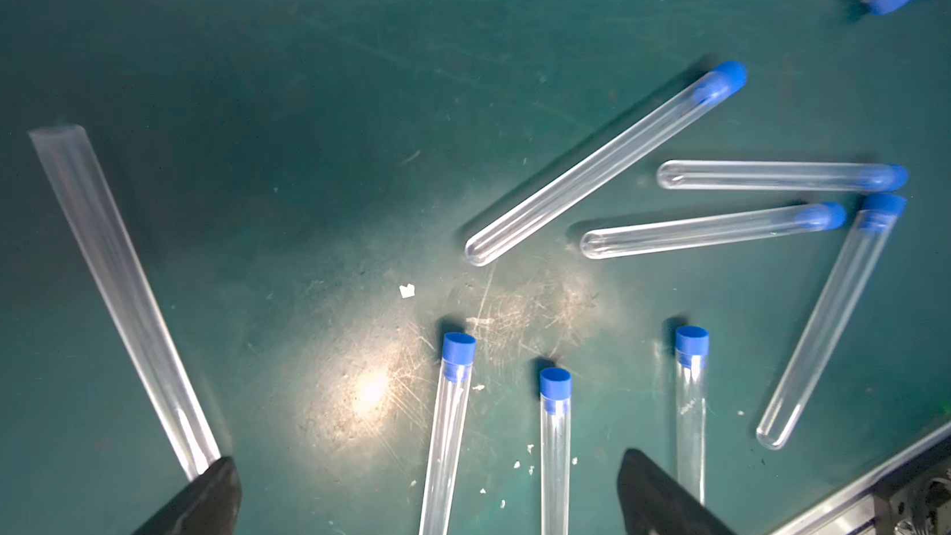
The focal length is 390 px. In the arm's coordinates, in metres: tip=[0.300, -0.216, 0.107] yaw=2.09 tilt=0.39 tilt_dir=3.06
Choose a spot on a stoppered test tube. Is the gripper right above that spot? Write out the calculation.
Stoppered test tube: pixel (458, 345)
Going straight down, the gripper lands at: (385, 313)
Offset right in the picture ≈ 0.033 m
Offset up in the picture ≈ -0.014 m
Picture right, in the arm's axes = (cos(yaw), sin(yaw)) = (cos(2.09), sin(2.09)) = (-0.496, 0.868)
Picture up, in the arm's axes = (-sin(yaw), cos(yaw)) = (-0.868, -0.496)
Move = offset right × picture right + offset up × picture up = 0.033 × (-0.496, 0.868) + (-0.014) × (-0.868, -0.496) = (-0.004, 0.036) m
New position = tip + move = (0.300, -0.216) + (-0.004, 0.036) = (0.296, -0.180) m
Length of the move = √((-0.004)² + 0.036²) = 0.036 m
Lined up (within 0.02 m)? 0.036 ≥ 0.02, so no
